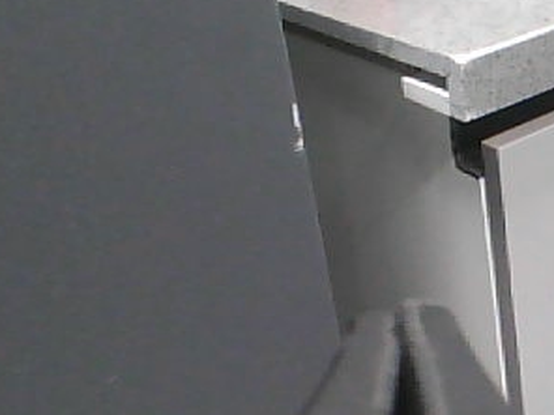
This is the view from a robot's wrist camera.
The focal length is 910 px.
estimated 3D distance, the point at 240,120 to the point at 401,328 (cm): 37.3
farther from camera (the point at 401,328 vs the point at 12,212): point at 12,212
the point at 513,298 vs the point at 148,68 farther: point at 513,298
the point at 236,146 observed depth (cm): 47.7
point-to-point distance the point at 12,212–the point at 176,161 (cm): 7.8
